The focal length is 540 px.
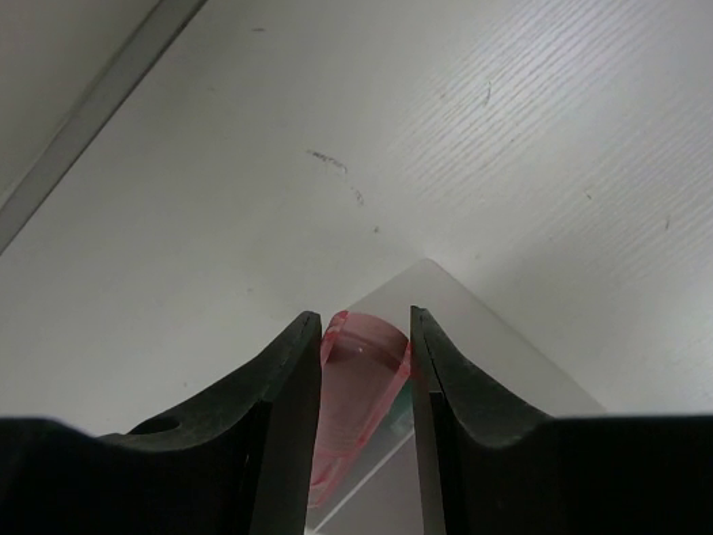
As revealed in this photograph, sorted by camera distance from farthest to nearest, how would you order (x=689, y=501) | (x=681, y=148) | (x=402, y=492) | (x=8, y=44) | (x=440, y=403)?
(x=8, y=44) → (x=681, y=148) → (x=402, y=492) → (x=440, y=403) → (x=689, y=501)

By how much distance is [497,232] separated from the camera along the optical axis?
292mm

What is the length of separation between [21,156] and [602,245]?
386 mm

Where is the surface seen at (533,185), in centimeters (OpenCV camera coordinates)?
(9.4, -4.4, 28.1)

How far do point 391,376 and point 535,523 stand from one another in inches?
5.02

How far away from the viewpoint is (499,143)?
0.283 m

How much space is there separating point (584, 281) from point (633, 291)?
2.5 centimetres

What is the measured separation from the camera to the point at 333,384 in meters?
0.167

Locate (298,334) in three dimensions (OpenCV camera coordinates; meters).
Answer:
(-0.013, 0.015, 0.123)

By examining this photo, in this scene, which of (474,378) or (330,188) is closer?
(474,378)

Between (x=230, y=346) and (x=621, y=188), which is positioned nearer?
(x=621, y=188)

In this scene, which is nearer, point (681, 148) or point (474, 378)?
point (474, 378)

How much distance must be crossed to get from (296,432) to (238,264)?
25.3cm

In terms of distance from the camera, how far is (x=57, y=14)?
30.2 cm

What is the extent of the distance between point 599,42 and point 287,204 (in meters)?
0.193

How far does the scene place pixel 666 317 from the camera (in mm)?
272

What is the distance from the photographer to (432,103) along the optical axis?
0.291 metres

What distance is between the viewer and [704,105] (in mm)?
250

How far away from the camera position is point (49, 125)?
1.228 ft

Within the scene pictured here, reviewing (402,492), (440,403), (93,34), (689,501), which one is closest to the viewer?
(689,501)

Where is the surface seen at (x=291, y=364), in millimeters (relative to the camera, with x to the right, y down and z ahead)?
(-12, 18, 104)

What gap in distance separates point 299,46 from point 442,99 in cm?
9.0

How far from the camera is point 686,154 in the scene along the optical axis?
0.840 ft
